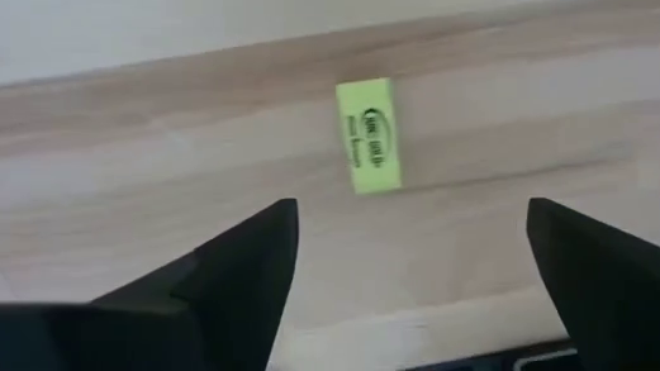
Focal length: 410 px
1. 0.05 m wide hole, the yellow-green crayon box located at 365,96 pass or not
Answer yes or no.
yes
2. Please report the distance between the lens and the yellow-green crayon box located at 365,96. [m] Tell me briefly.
Along the camera's viewing axis, the yellow-green crayon box located at 365,96 is 0.151 m out.
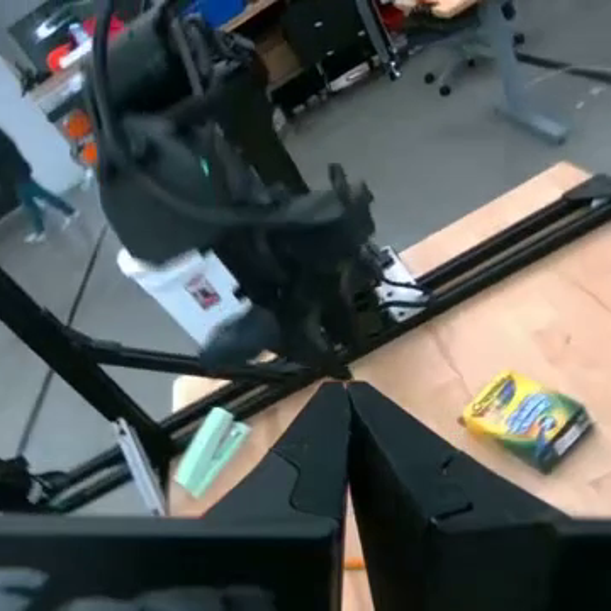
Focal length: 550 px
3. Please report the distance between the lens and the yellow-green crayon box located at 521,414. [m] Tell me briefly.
Along the camera's viewing axis, the yellow-green crayon box located at 521,414 is 0.540 m out.
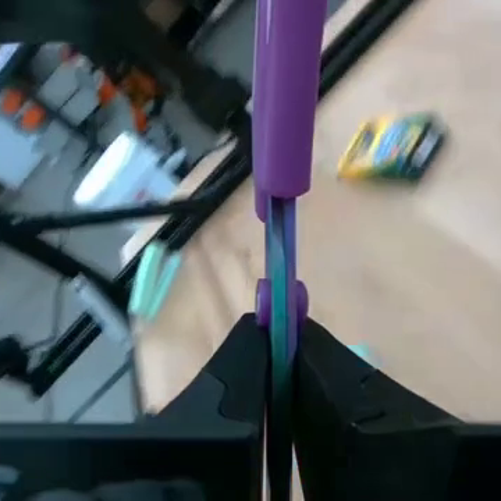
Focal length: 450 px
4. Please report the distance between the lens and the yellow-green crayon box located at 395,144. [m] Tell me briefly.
Along the camera's viewing axis, the yellow-green crayon box located at 395,144 is 0.486 m out.
